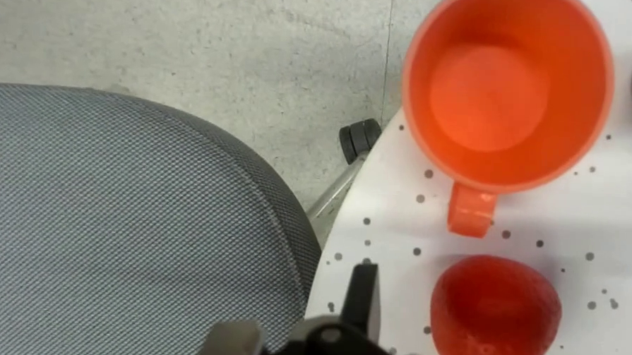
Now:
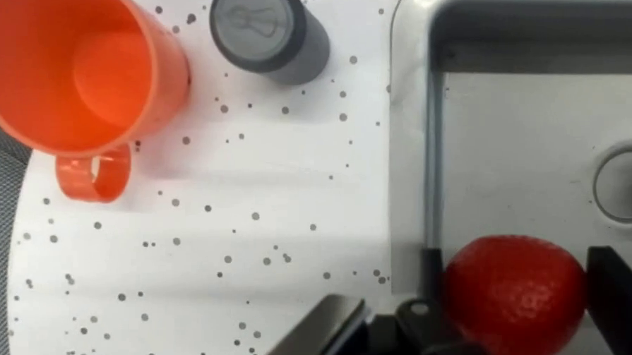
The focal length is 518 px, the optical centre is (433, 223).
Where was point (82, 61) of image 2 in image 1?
[445, 77]
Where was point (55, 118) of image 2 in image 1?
[448, 143]
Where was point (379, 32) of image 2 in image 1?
out of view
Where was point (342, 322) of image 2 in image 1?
on the gripper
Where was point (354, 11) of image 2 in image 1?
out of view
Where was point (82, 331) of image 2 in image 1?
out of view
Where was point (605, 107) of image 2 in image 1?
out of view
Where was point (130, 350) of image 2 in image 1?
out of view
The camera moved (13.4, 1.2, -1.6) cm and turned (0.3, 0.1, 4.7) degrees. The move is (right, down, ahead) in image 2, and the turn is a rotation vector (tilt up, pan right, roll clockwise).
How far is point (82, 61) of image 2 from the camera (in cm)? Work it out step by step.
Match in image 1: (445, 77)
Lens distortion: small
Corrected for the turn = (445, 77) rotated by (-0.3, -0.1, -4.7) degrees = (432, 79)
Disparity in x = 432 - 82 = 350 px
Pixels from centre = 432 - 433 = -1 px
Depth = (focal length × move right - pixels from centre × move ahead) / disparity = (518 × 13.4 - (-1) × (-1.6)) / 350 = (6941.2 - 1.6) / 350 = 6939.6 / 350 = 19.8 cm
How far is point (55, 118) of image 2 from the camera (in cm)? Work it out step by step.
Match in image 1: (448, 143)
Lens distortion: small
Corrected for the turn = (448, 143) rotated by (-0.3, -0.1, -4.7) degrees = (441, 145)
Disparity in x = 441 - 55 = 386 px
Pixels from centre = 441 - 433 = 8 px
Depth = (focal length × move right - pixels from centre × move ahead) / disparity = (518 × 13.4 - 8 × (-1.6)) / 386 = (6941.2 - (-12.8)) / 386 = 6954 / 386 = 18.0 cm
